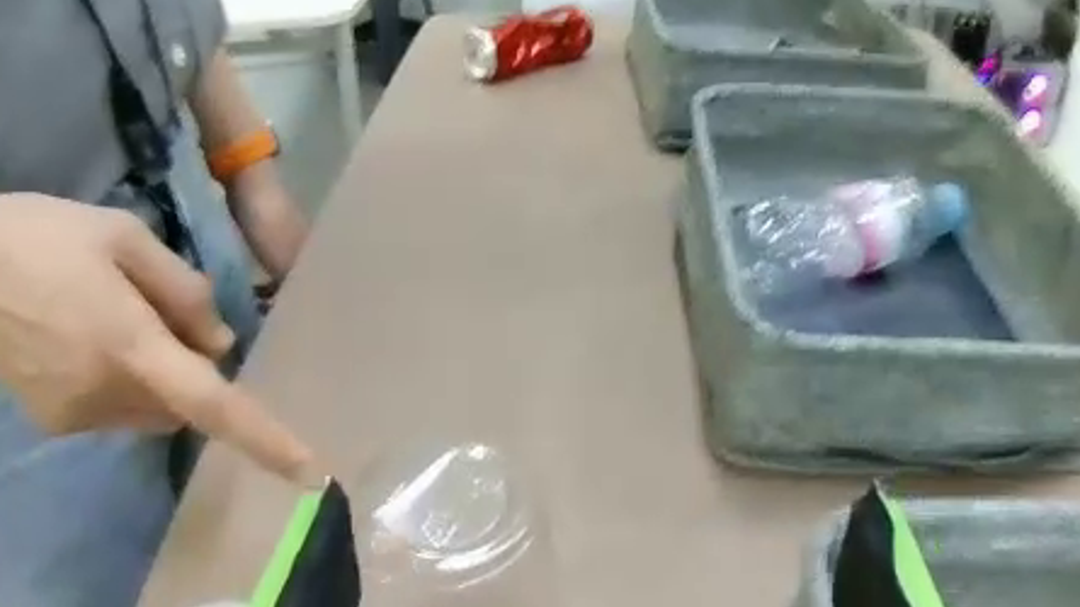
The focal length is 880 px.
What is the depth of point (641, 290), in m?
0.526
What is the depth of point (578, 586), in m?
0.352
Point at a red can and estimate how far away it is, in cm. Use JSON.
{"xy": [527, 44], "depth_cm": 81.0}
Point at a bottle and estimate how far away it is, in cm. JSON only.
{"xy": [867, 227], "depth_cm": 49.7}
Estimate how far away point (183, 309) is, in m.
0.329
